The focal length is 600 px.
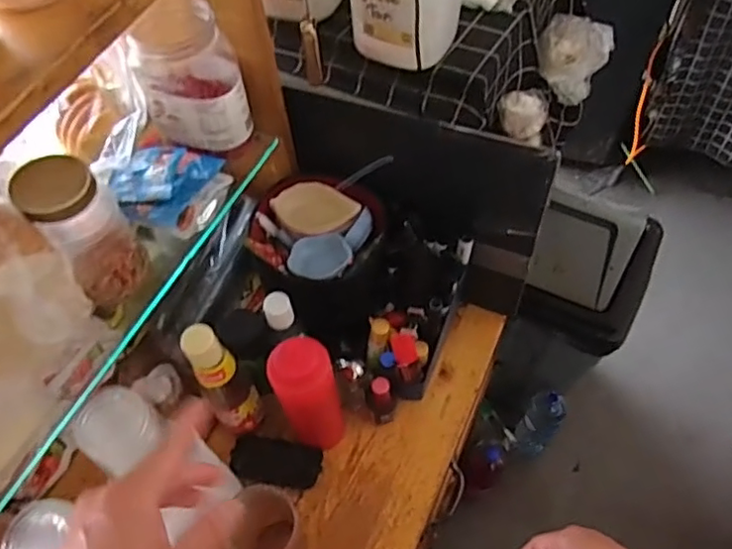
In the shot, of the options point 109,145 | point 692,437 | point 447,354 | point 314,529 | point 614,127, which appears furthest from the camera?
point 614,127

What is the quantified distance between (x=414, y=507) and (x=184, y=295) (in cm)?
37.5

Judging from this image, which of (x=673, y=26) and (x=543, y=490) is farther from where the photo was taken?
(x=673, y=26)

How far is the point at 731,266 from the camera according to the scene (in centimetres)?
177.6

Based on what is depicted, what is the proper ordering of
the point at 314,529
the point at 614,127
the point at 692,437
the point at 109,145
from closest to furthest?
the point at 109,145 < the point at 314,529 < the point at 692,437 < the point at 614,127

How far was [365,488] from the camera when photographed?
27.96 inches

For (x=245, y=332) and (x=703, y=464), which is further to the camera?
(x=703, y=464)

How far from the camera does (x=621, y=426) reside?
5.738ft

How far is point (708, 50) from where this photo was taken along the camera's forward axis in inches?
66.39

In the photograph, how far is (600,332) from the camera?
111.2cm

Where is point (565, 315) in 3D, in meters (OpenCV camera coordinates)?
(0.383, 0.081, 1.144)

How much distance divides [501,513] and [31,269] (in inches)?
53.21

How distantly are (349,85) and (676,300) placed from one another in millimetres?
1435

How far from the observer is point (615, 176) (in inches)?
78.66

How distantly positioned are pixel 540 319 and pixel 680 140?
3.630ft

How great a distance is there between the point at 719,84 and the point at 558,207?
98.3 centimetres

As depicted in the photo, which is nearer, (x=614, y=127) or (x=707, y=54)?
(x=707, y=54)

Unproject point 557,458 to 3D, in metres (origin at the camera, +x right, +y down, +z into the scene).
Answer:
(0.492, 0.474, 1.509)

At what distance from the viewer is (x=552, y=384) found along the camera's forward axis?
1369 mm

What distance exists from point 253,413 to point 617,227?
752 mm

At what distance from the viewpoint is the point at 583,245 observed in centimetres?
113.6

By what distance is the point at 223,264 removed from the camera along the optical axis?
732 mm

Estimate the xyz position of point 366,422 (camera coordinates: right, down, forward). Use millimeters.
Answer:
(2, 190, 753)
